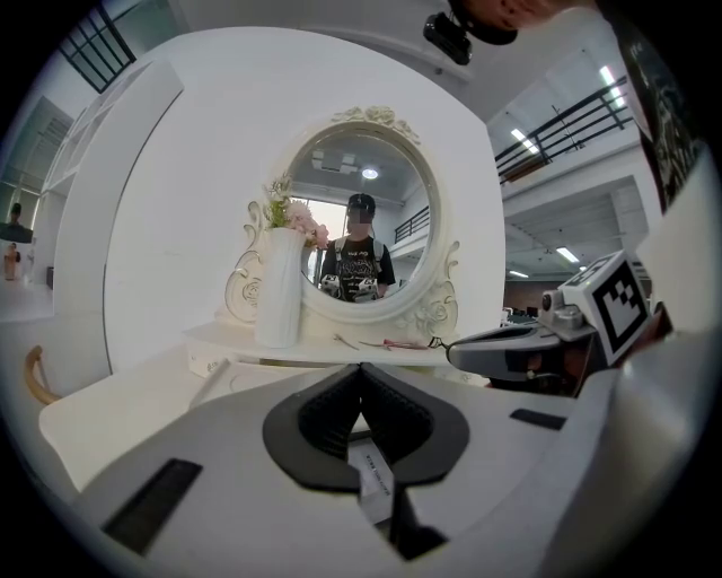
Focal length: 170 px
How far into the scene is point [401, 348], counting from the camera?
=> Around 41 centimetres.
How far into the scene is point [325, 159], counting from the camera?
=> Around 45 centimetres.
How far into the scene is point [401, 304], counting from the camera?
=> Around 45 centimetres.
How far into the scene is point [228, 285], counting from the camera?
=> Around 36 centimetres.
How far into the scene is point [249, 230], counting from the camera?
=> Around 37 centimetres.
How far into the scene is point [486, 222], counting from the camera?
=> Around 56 centimetres.
